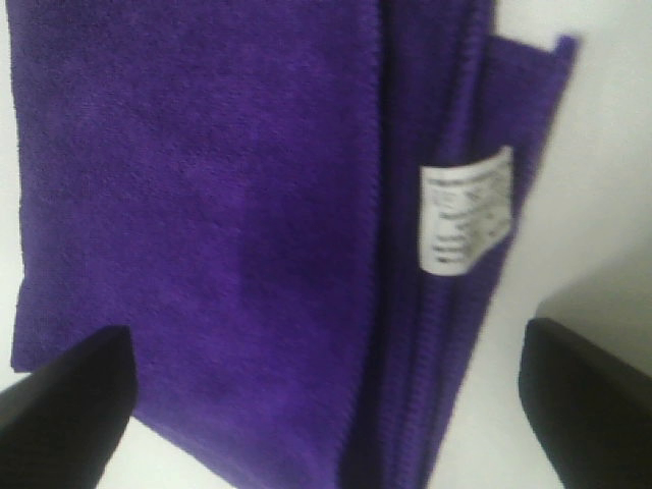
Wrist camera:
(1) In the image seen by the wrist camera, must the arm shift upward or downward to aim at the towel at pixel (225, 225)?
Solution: up
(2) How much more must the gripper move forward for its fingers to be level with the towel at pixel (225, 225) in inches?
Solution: approx. 1.1 inches
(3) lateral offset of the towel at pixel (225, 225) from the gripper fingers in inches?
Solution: left: 1.1 inches
